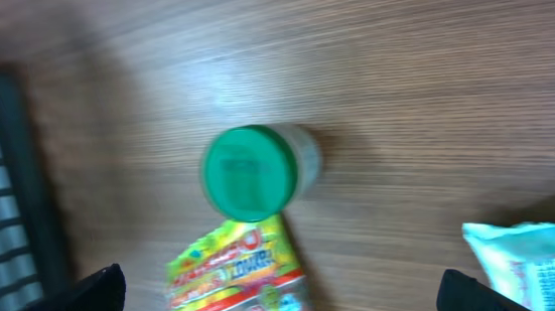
Question: If a scanner read the photo column by column starting from the left, which would it reach first: the green lid near (249, 168) or the crinkled teal wipes packet near (538, 257)? Format: JSON
Answer: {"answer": "the green lid"}

Question: Suppose a pointer is wrongly resting on the crinkled teal wipes packet near (538, 257) instead of the green lid near (249, 168). To fix it, should it slide left or right in the picture? Format: JSON
Answer: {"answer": "left"}

Question: If the picture loses rows of pixels from its top, does the green lid near (249, 168) outlast the crinkled teal wipes packet near (538, 257)? Format: JSON
Answer: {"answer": "no"}

Question: In a y-up frame laid over the photo, is the y component of the offset vector from the crinkled teal wipes packet near (538, 257) toward the green lid near (249, 168) negative or positive? Format: JSON
Answer: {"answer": "positive"}

